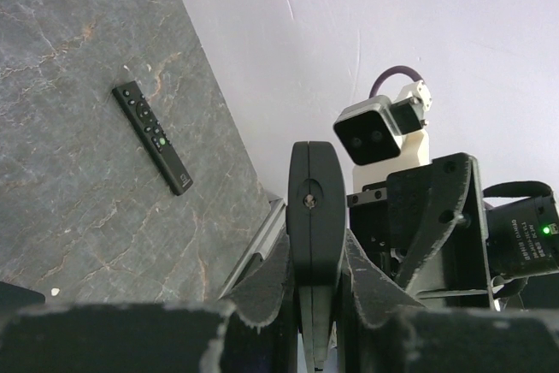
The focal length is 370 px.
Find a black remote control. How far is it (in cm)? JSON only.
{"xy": [128, 94], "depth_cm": 44.2}
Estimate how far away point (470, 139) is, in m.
0.74
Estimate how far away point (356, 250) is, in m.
0.12
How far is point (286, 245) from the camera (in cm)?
12.2
